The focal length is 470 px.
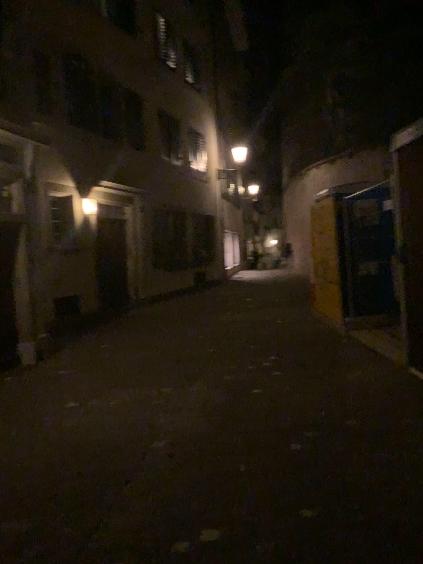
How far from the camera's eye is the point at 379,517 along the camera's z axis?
2543mm

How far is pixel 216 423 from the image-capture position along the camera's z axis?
403 cm

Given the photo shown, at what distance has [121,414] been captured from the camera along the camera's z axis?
171 inches

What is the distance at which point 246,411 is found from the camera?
423 cm

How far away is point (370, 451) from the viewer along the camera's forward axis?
10.8 ft

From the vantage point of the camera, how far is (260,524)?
257cm

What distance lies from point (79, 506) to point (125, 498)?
28cm

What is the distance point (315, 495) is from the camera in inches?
111

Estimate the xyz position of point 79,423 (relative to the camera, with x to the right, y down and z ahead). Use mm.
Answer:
(-1157, 1298, 4156)

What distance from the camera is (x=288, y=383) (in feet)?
16.3

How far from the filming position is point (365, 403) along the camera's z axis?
166 inches

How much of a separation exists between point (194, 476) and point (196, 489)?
17 cm

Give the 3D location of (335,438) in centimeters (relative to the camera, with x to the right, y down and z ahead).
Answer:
(94, 123, 355)

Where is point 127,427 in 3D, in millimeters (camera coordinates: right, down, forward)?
(-710, 1302, 4047)
